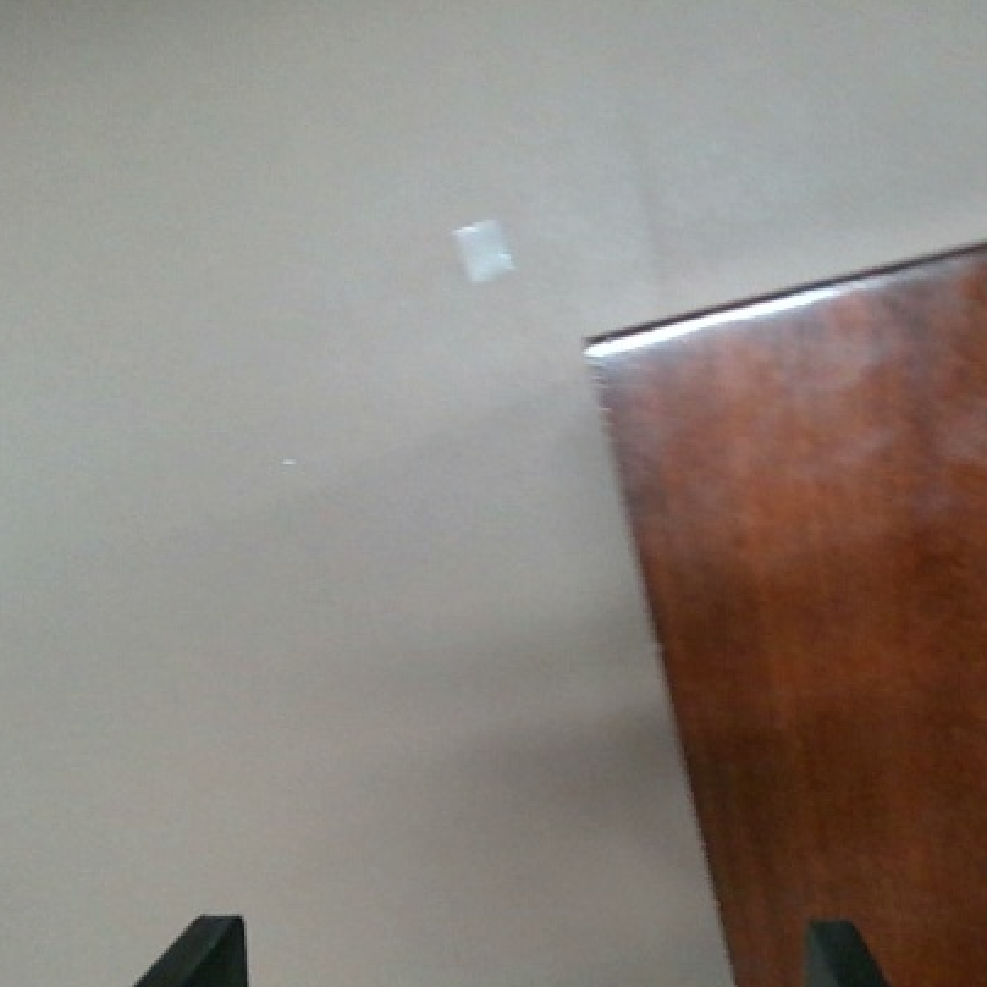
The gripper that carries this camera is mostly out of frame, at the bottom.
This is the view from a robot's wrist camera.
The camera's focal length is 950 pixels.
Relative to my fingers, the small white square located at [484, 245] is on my left.
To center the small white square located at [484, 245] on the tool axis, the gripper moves 4.7 centimeters left and 21.8 centimeters up.
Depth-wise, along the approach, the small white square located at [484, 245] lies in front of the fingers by 38.0 centimeters.
